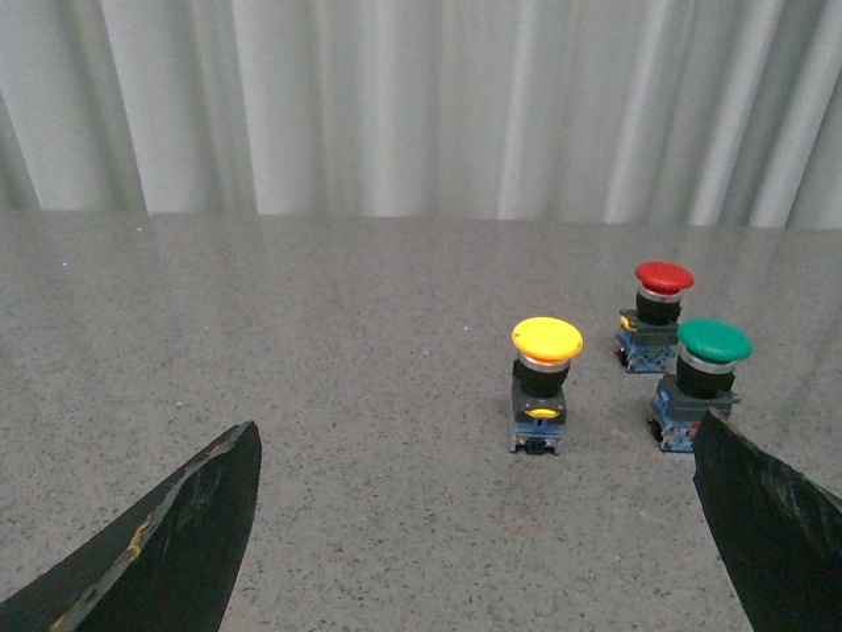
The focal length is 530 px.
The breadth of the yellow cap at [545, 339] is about 4cm.
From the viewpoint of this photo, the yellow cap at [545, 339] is 29cm away.
